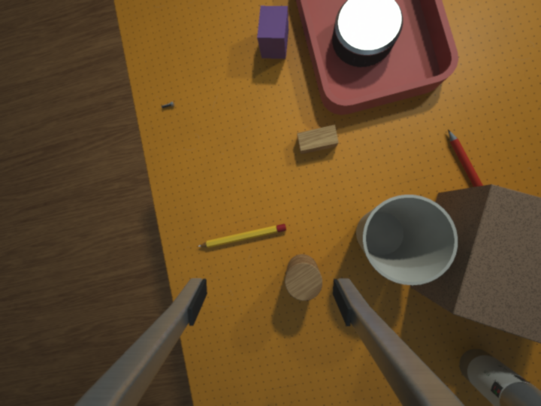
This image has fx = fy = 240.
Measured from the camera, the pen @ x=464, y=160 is thirty-two centimetres away.
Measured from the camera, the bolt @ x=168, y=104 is thirty-seven centimetres away.
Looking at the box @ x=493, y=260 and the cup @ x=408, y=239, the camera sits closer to the box.
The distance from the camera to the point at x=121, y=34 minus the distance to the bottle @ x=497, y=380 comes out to thirteen centimetres.
